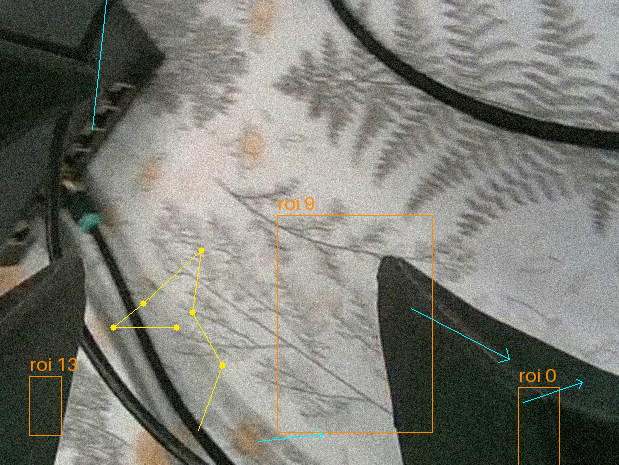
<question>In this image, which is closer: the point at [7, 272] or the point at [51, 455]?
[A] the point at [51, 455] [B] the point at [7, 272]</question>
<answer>A</answer>
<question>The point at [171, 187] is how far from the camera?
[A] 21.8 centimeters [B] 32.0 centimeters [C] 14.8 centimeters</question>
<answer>B</answer>
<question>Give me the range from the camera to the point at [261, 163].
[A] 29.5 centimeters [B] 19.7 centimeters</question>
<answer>A</answer>
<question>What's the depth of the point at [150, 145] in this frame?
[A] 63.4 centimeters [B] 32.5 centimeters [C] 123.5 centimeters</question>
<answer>B</answer>
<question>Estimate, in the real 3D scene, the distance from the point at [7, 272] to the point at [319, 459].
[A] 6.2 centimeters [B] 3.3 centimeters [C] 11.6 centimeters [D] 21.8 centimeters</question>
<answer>D</answer>
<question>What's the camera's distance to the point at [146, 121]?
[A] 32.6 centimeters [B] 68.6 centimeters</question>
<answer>A</answer>
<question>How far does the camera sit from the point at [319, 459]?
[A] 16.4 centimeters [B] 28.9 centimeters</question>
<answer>B</answer>
